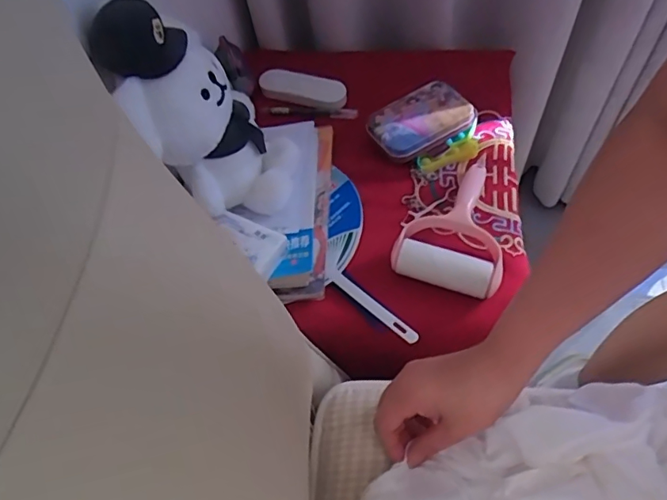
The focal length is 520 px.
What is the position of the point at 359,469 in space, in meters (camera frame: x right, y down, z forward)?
(0.022, 0.189, 0.443)

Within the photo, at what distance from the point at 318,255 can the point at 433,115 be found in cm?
23.8

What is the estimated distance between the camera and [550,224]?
1.18 metres

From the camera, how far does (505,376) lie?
385mm

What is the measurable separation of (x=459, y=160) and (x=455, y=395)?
372mm

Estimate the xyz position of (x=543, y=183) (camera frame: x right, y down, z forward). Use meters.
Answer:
(0.471, -0.148, 1.154)

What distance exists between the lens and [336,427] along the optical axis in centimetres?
47.7

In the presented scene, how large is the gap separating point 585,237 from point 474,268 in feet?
0.66

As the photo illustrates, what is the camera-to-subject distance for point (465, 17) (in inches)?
32.80

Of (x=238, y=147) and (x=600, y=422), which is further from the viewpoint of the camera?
(x=238, y=147)

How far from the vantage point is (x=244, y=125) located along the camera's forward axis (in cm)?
55.8

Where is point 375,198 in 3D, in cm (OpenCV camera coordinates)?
(5.5, -6.6, 66.5)

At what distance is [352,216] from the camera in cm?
64.6

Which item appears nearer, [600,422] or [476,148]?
[600,422]

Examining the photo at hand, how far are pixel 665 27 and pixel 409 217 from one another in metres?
0.54

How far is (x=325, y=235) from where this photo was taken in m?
0.63

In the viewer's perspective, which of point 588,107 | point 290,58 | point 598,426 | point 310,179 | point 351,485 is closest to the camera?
point 598,426

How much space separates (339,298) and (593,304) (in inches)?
10.90

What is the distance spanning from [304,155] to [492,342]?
0.36 meters

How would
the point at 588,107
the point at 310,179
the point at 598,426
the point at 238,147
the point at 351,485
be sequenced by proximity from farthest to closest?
the point at 588,107 → the point at 310,179 → the point at 238,147 → the point at 351,485 → the point at 598,426

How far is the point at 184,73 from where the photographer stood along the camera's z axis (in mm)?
481

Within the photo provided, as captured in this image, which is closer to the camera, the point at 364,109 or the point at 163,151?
the point at 163,151

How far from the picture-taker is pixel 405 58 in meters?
0.81
